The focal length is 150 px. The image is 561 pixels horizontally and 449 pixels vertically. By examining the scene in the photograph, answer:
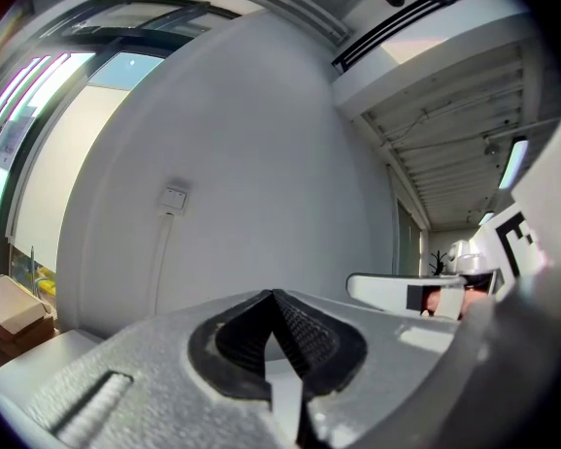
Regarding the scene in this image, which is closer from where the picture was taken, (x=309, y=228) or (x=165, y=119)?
(x=165, y=119)

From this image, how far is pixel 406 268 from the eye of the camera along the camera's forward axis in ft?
7.675

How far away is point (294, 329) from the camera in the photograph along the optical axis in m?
0.081

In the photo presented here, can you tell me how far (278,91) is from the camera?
0.706 meters

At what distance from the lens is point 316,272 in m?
0.703

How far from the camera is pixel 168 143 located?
1.307 ft

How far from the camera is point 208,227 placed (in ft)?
1.521

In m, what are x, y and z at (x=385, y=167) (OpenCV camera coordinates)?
(1.350, -0.717, 1.583)

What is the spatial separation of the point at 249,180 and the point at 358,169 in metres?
0.974

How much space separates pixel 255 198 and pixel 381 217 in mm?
1281

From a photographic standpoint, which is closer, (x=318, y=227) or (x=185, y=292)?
(x=185, y=292)

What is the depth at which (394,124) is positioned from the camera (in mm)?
1237

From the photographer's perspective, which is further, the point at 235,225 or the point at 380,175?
the point at 380,175

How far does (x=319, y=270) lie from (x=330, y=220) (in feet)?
0.913

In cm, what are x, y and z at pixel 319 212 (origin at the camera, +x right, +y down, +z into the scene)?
(20.7, -6.1, 75.9)

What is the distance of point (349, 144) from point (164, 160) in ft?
4.199

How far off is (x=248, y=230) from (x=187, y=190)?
26.0 cm

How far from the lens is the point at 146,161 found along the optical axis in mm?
356

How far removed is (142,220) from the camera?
349 mm

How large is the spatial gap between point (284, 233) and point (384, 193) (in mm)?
1407

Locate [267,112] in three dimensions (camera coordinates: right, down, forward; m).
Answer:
(-0.062, -0.577, 0.643)

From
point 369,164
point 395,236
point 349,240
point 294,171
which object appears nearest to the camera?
point 294,171

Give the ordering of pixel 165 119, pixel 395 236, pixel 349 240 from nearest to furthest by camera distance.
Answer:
pixel 165 119
pixel 349 240
pixel 395 236
